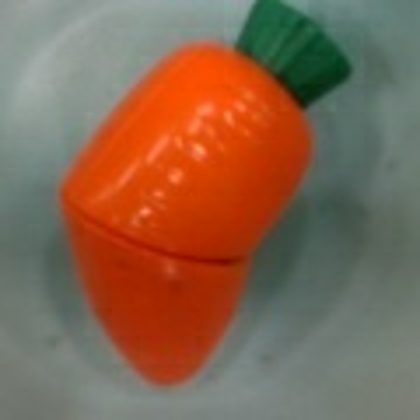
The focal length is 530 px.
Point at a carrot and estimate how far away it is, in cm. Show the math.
Location: (169, 204)
Edge pixels: (100, 133), (275, 220)
Apparent size = √((275 − 100)² + (220 − 133)²) = 195 px
Physical size ≈ 3.1 cm
Distance = focal length × physical size ÷ apparent size = 530 × 3.1 ÷ 195 = 8.4 cm
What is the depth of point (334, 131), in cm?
11.3
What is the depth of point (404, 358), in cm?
11.2
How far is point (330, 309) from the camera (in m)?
0.118
